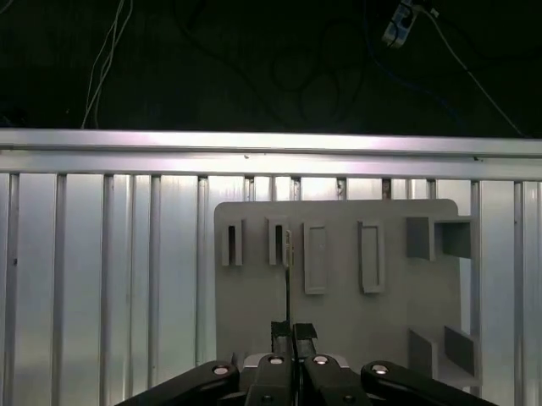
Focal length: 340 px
In camera coordinates, the spot at pixel [160, 299] has a depth of 0.283 meters.
The distance from the camera to the spot at pixel [60, 183] is 0.285 meters.
From the camera's viewpoint, the closer of the spot at pixel [515, 271] and the spot at pixel [379, 85] is the spot at pixel [515, 271].
Measured from the camera, the spot at pixel [434, 97] is 1.133 meters away.
The depth of the spot at pixel [176, 260] is 0.284 meters.
